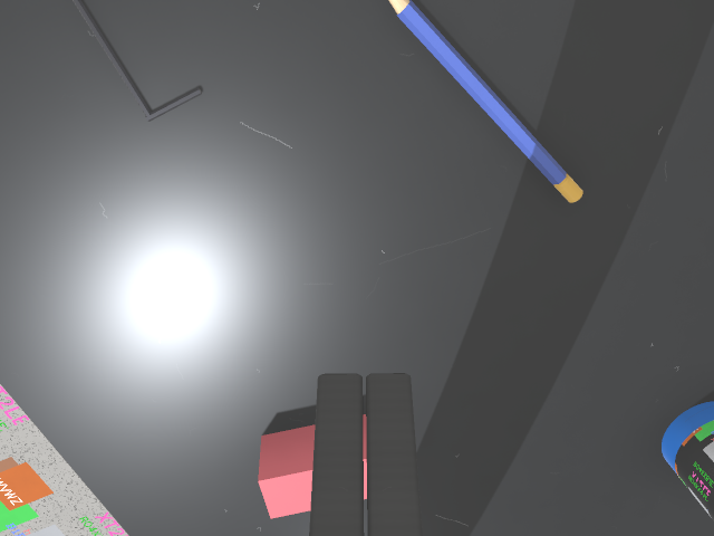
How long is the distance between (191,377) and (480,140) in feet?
0.649

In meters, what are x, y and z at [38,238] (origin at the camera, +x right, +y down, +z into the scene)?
(-0.153, -0.014, 0.286)

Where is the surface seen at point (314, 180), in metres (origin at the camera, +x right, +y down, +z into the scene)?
(-0.021, -0.042, 0.287)

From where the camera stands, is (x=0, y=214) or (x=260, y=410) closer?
(x=0, y=214)

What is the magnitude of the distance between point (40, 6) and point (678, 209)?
31.6 centimetres

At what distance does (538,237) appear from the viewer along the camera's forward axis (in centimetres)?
31.1

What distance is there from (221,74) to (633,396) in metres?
0.298

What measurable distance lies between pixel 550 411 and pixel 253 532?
0.660 ft

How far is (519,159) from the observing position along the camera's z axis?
0.960 ft

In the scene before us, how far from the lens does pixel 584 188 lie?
0.992 feet

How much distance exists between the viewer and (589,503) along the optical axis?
0.397 metres

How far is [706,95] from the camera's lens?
0.288m

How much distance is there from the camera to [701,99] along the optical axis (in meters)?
0.289

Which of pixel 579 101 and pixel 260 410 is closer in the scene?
pixel 579 101

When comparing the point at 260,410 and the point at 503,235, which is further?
the point at 260,410

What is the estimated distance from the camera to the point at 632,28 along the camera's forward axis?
0.891 feet

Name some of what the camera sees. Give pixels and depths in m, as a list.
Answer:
- block [291,470]: 0.318 m
- pencil [485,97]: 0.271 m
- hex key [125,76]: 0.257 m

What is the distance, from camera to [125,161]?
27.5 centimetres
